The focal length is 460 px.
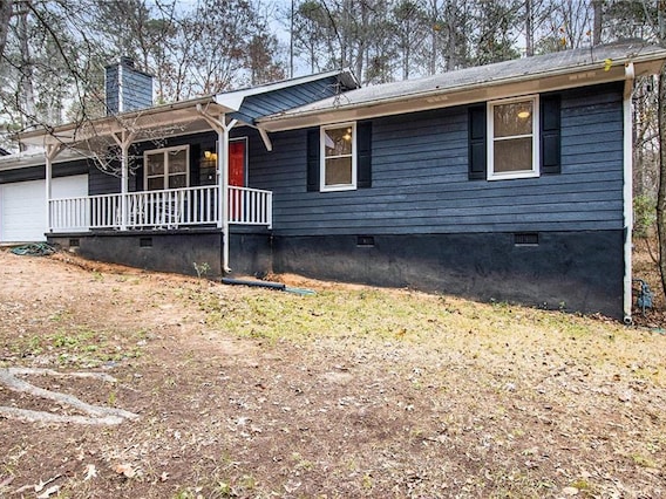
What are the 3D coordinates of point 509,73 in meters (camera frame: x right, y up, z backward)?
(3.21, 3.22, -8.44)

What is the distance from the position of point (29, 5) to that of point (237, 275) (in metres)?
5.57

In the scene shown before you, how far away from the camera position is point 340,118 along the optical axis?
9419 millimetres

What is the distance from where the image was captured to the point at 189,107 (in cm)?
860

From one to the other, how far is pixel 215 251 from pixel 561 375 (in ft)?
21.6

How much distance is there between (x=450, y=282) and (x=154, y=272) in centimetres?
610

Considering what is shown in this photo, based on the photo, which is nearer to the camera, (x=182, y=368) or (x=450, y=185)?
(x=182, y=368)

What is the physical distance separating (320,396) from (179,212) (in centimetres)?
769

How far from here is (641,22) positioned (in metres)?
10.5

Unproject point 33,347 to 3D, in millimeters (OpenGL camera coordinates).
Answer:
(-2815, -919, -4251)

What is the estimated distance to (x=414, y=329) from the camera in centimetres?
570

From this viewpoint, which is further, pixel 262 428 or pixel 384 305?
pixel 384 305

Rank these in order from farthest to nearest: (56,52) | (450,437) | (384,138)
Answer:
(384,138) → (56,52) → (450,437)

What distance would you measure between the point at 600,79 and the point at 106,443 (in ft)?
26.6

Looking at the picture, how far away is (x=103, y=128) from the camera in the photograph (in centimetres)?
987

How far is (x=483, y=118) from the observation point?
8269mm

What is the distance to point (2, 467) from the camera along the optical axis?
2.38m

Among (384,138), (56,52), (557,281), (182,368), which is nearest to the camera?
(182,368)

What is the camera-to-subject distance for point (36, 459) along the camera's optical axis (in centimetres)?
246

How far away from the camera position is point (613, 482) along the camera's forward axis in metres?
2.47

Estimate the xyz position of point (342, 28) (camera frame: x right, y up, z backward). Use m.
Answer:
(0.20, 4.42, -9.19)

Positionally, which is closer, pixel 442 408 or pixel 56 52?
pixel 442 408

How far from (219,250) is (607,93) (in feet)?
23.7
